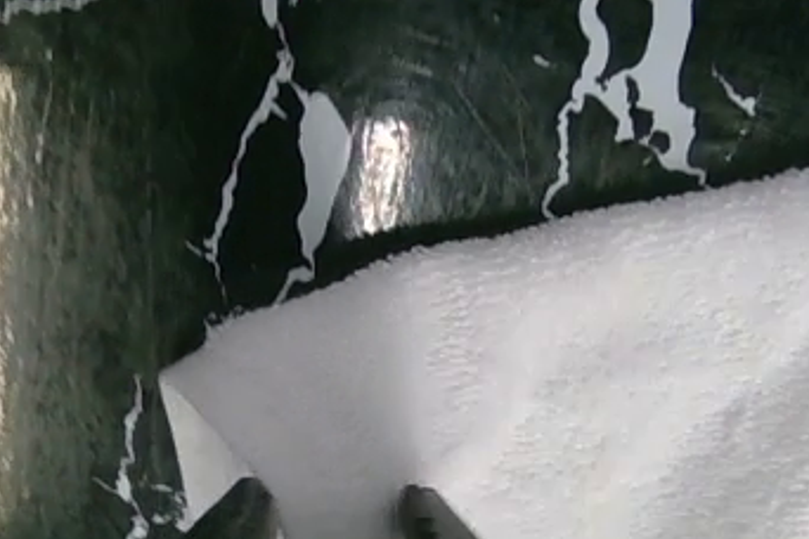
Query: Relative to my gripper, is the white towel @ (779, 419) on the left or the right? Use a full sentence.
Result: Compared with the jaws, the white towel @ (779, 419) is off to the right.
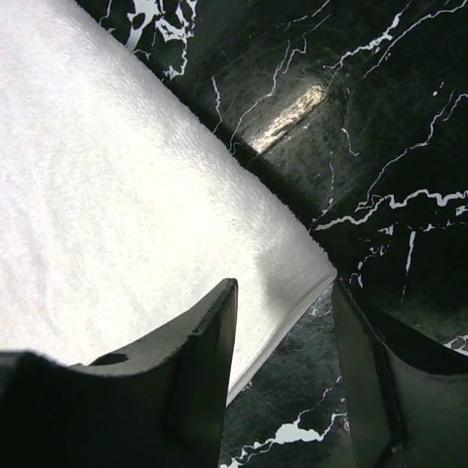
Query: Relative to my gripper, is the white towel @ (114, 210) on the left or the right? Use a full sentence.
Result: Compared with the jaws, the white towel @ (114, 210) is off to the left.
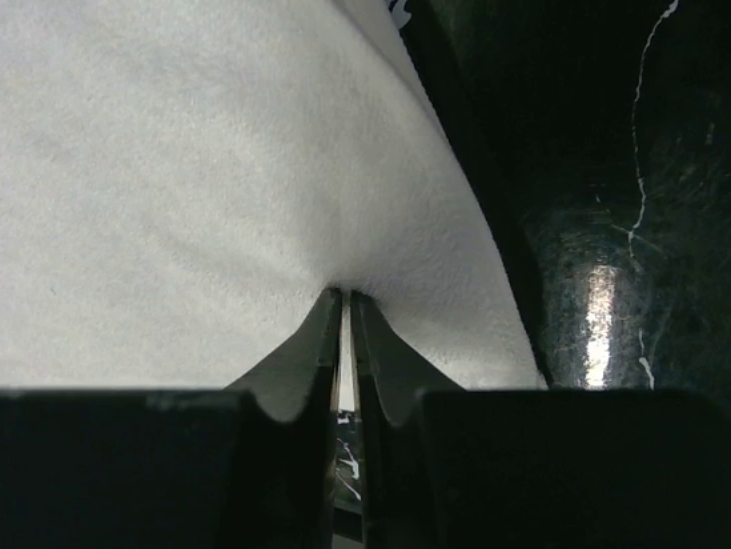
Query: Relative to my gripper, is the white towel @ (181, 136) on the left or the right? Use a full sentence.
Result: Compared with the jaws, the white towel @ (181, 136) is off to the left.
